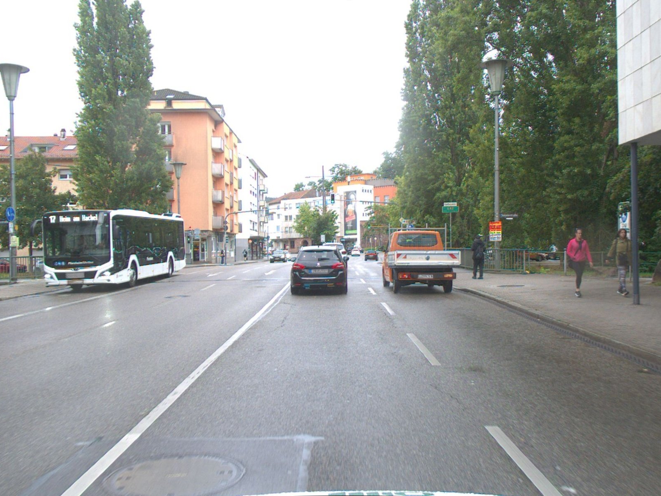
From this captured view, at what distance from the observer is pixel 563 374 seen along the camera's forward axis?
7.86 m

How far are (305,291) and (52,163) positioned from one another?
61.0 meters

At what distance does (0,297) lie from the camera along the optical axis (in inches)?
886

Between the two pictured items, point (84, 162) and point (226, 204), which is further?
point (226, 204)

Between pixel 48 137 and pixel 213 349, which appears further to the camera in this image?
pixel 48 137

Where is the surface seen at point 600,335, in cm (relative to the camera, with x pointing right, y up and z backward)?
(443, -136, -1087)

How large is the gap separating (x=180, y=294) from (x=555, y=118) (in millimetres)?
17766

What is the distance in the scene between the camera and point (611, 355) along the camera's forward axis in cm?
928

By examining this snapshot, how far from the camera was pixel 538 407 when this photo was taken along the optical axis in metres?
6.31

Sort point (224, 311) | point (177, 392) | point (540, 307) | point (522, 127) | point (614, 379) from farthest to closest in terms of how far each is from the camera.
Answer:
point (522, 127) > point (224, 311) > point (540, 307) > point (614, 379) > point (177, 392)

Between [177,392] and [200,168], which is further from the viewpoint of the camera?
[200,168]

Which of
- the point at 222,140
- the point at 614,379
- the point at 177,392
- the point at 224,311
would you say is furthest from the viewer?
the point at 222,140

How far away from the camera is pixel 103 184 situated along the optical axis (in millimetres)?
59918

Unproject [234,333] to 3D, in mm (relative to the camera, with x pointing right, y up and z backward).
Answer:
(-1678, -1425, -11765)

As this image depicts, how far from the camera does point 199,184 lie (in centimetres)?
7382

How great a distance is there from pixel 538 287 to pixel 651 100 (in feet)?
22.8

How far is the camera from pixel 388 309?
50.7ft

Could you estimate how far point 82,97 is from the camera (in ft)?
204

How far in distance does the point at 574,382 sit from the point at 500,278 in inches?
682

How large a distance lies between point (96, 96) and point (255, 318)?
5209 cm

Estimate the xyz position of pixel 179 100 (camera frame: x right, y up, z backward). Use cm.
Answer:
(-1662, 1551, -7398)

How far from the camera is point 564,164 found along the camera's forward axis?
2852cm

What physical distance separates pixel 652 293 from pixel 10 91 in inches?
1083
